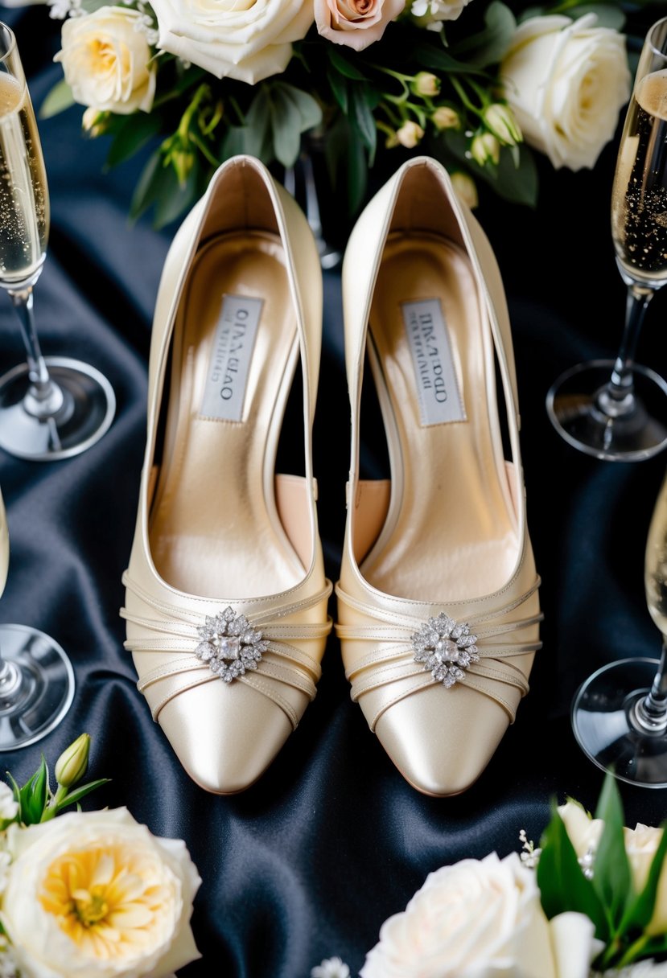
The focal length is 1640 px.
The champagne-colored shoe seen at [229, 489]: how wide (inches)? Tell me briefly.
Looks like 2.7 inches.
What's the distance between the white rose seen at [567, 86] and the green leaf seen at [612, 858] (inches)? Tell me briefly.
Roughly 12.7 inches.
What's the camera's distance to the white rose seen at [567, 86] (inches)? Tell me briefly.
Roughly 26.3 inches from the viewpoint.
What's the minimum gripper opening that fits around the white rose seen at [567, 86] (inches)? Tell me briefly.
The white rose seen at [567, 86]: about 2.5 inches.
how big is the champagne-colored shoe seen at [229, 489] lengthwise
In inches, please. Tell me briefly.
around 10.2 inches
